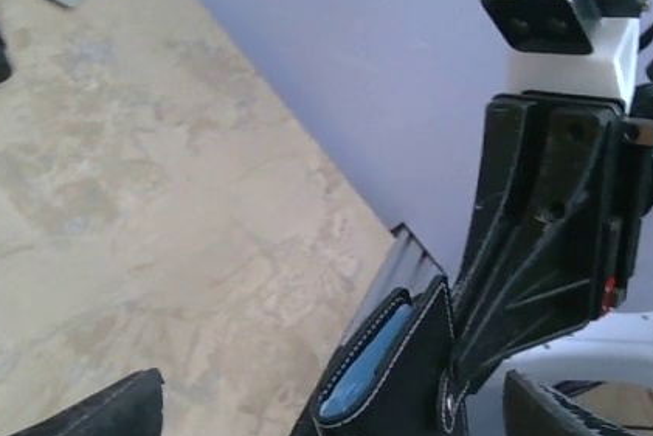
[request] sideways offset the card holder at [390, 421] vs gripper
[reply] Right by 17 mm
[request] Forward gap along the approach axis between gripper tips and the card holder?
[reply] 18 mm
